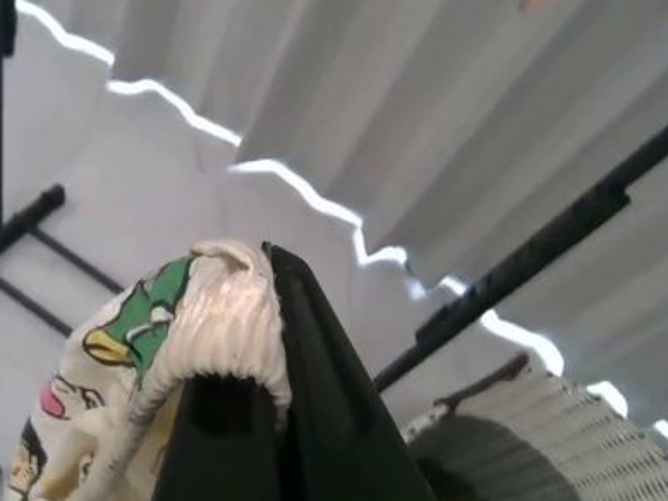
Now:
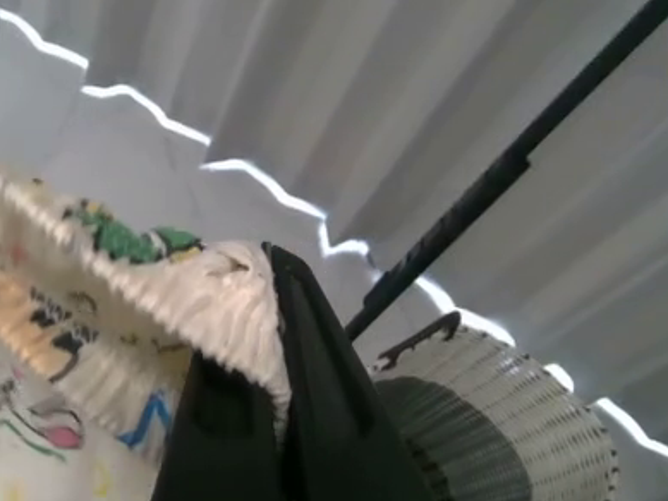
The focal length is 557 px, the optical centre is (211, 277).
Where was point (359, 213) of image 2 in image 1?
[401, 221]
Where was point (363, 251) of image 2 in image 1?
[401, 258]
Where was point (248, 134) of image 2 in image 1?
[280, 134]
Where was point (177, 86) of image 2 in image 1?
[206, 86]
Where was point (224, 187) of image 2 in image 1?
[252, 191]
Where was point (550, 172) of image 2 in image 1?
hidden
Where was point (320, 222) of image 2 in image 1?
[355, 228]
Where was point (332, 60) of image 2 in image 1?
[374, 58]
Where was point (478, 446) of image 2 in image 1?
[534, 487]
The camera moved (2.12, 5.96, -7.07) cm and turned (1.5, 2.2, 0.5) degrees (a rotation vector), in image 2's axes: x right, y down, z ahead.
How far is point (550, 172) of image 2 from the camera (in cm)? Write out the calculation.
In image 1: hidden, so can't triangulate
Estimated depth ~ 117.5 cm
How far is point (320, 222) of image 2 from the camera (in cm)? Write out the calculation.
In image 1: (355, 228)
Lens distortion: small
Without the rotation = (355, 228) rotated by (-1.5, -2.2, -0.5) degrees = (332, 242)
Shift in y = 242 - 222 = 20 px
Pixels from centre = 242 - 277 = -35 px
Depth = (focal length * move down - pixels from centre * move ahead) / shift = (557 * 5.96 - (-35) * (-7.07)) / 20 = (3319.72 - 247.45) / 20 = 3072.27 / 20 = 153.6 cm
